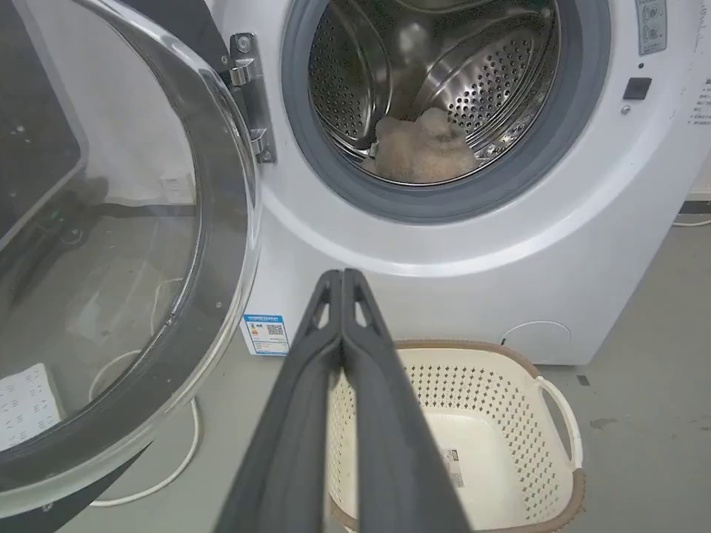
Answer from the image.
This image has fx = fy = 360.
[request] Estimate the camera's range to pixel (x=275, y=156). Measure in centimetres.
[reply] ~44.6 centimetres.
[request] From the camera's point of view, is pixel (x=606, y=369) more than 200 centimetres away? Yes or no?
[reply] No.
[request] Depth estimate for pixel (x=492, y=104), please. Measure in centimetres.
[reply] ~66.1 centimetres.
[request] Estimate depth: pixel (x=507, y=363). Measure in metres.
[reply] ~0.526 metres.
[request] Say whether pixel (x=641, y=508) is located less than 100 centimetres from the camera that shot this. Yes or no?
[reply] Yes.
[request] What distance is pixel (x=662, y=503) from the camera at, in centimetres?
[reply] ~49.8 centimetres.
